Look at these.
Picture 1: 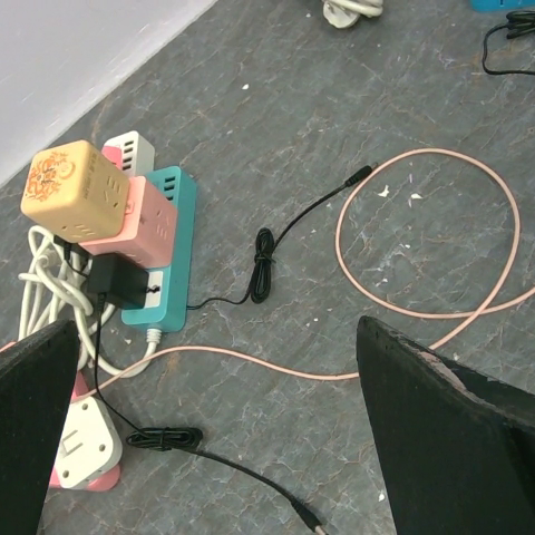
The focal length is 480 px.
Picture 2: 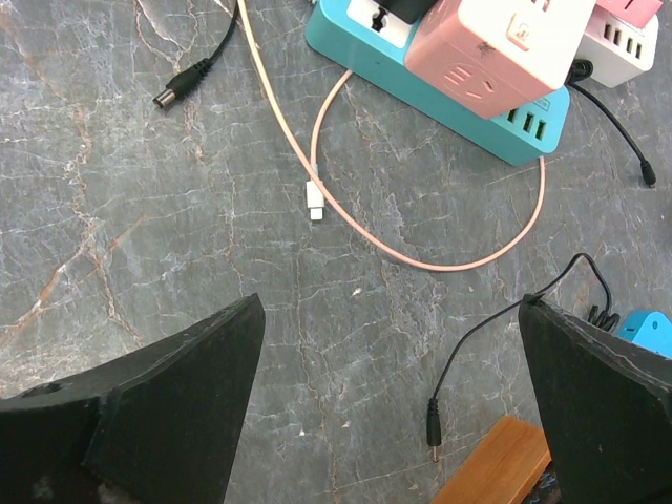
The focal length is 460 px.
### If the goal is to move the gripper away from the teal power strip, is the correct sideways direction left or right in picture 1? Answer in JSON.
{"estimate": "right"}

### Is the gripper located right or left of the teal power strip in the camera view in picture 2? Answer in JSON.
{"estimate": "left"}

